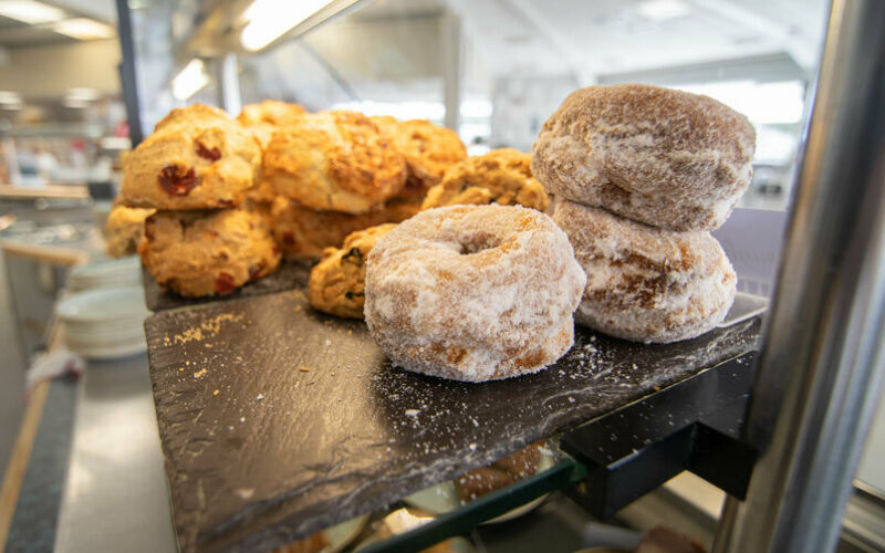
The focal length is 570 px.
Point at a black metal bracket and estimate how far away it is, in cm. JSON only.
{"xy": [667, 440], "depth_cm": 24.2}
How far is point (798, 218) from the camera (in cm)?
18.0
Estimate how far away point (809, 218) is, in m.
0.177
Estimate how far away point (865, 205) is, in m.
0.167
